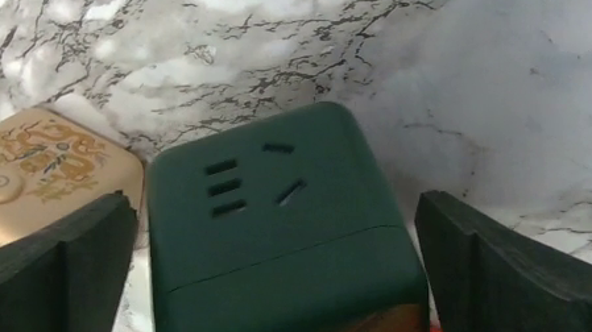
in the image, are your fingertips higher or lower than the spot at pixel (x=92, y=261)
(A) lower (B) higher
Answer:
B
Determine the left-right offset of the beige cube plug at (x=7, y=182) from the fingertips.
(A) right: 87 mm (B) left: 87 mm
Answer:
B
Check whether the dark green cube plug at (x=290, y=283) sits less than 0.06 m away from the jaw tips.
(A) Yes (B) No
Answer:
A
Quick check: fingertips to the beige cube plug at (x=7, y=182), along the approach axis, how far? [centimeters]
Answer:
1.5 cm
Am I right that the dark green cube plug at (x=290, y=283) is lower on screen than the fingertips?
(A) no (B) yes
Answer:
B
